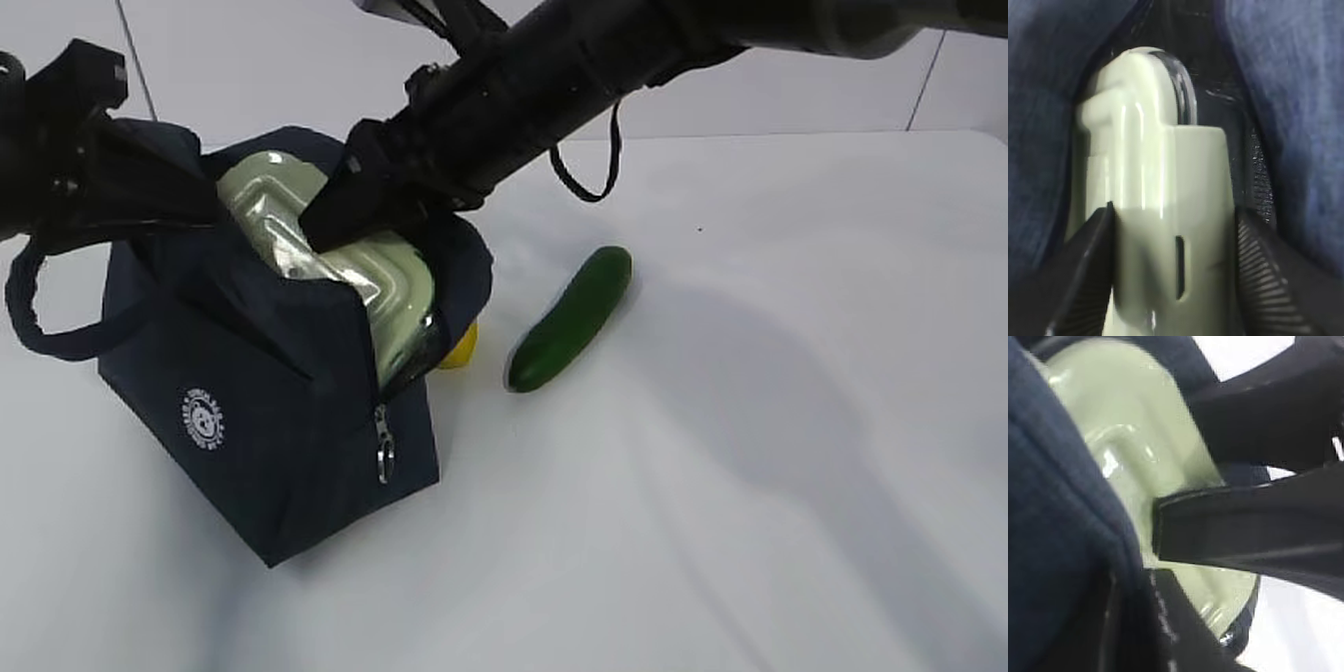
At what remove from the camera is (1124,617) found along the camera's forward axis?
10.4cm

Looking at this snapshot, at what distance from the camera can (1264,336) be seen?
54.2 centimetres

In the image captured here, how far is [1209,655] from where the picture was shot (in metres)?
0.086

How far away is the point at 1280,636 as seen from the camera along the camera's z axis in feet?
1.696
